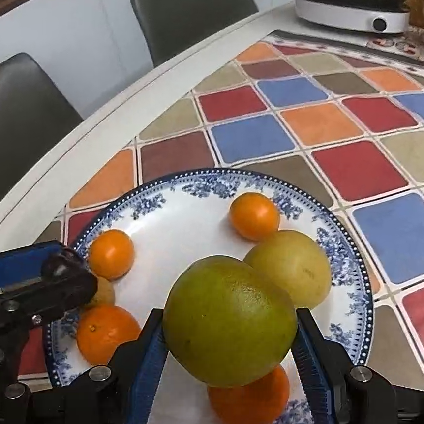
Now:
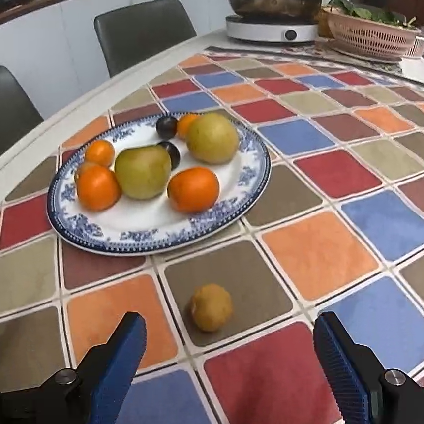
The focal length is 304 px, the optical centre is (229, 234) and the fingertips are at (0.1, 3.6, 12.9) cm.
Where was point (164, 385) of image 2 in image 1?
out of view
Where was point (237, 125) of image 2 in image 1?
[324, 212]
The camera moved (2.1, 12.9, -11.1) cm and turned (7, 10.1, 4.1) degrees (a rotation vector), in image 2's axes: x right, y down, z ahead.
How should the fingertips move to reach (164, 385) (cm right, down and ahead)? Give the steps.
In image 1: out of view, so can't triangulate
Depth ≈ 15.7 cm
Right of the camera ≈ -3.8 cm
Down from the camera ≈ 8.7 cm
Offset = (right, down, depth) − fingertips = (-3.8, 8.7, 15.7) − (0.1, 3.6, 12.9) = (-3.9, 5.1, 2.8) cm
Between the fingers? no
